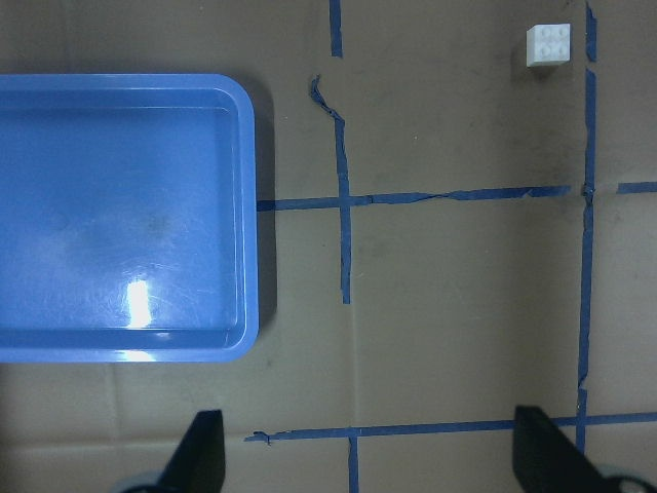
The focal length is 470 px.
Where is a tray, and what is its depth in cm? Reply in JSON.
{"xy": [128, 257], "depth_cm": 46.8}
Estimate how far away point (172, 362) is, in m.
0.45
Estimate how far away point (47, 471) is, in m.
0.50
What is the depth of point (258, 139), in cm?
45.5
